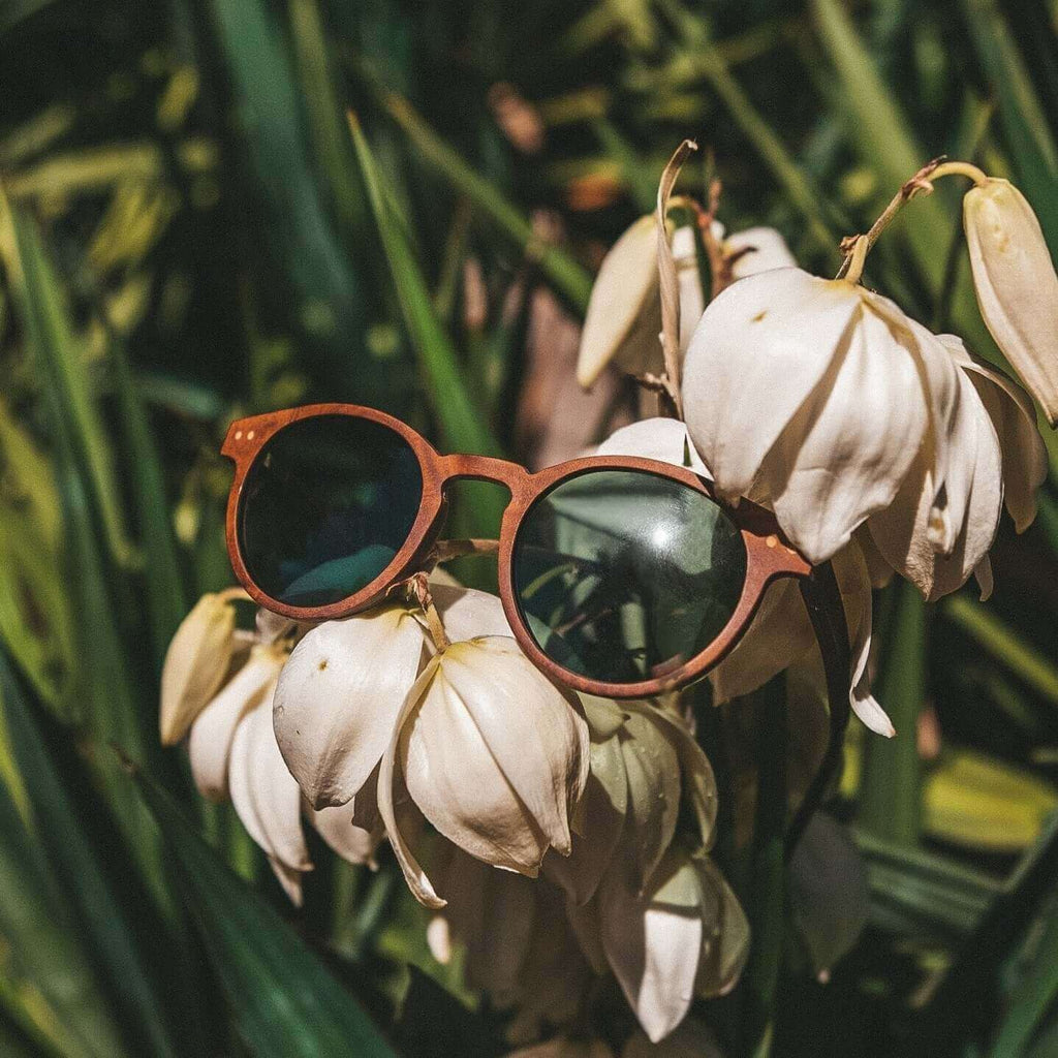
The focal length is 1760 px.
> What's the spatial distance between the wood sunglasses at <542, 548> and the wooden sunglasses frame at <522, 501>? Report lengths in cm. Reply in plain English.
Around 1.2 centimeters, point to point.
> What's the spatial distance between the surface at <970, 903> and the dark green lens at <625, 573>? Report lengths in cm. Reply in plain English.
Around 24.5 centimeters, point to point.
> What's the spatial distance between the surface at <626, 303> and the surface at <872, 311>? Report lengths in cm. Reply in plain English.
Around 11.2 centimeters, point to point.
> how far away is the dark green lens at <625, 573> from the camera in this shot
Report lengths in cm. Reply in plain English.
38.5 centimeters from the camera.
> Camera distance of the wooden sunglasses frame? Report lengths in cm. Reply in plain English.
Somewhere near 38.3 centimeters.
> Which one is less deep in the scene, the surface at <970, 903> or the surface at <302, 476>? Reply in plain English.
It's the surface at <302, 476>.
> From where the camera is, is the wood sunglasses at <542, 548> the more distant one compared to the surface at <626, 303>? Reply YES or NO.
NO.
